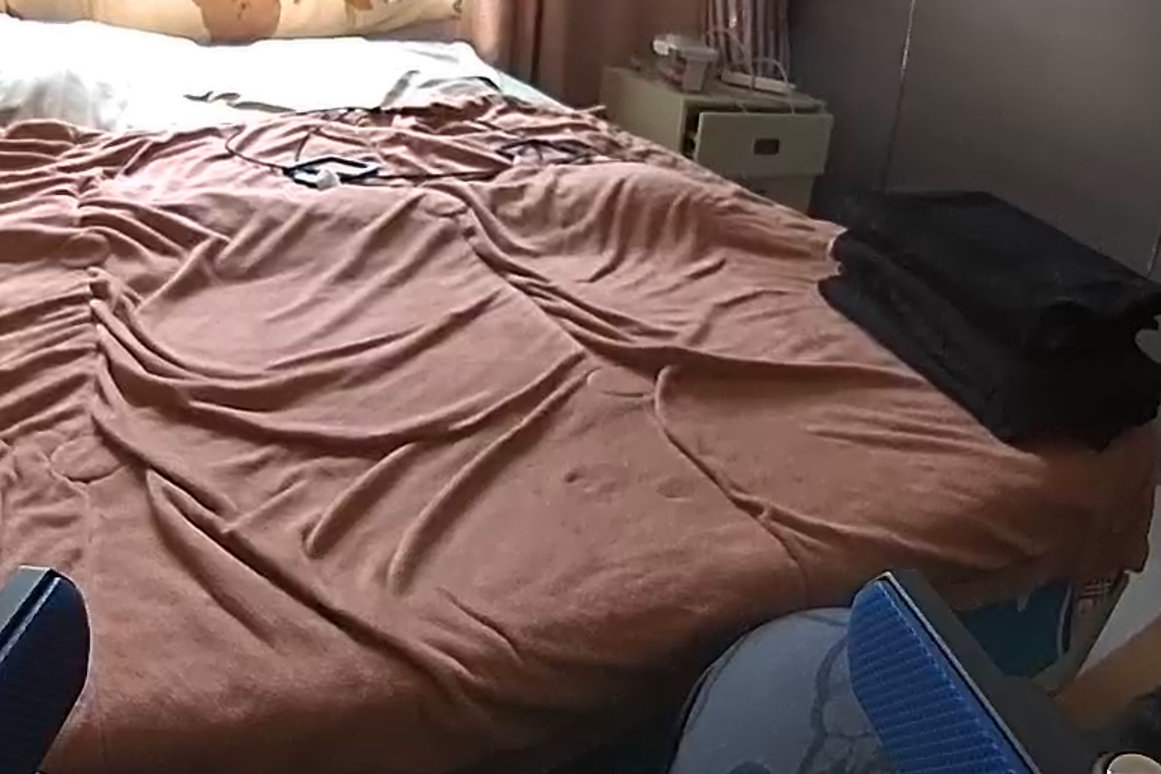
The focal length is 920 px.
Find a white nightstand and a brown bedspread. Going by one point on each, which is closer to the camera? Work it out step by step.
White nightstand: at (764, 140), depth ≈ 191.0 cm
Brown bedspread: at (405, 492), depth ≈ 53.4 cm
Depths: 53.4 < 191.0
Answer: brown bedspread
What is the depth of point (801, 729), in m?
0.321
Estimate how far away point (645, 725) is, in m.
0.470
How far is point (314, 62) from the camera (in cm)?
166.6
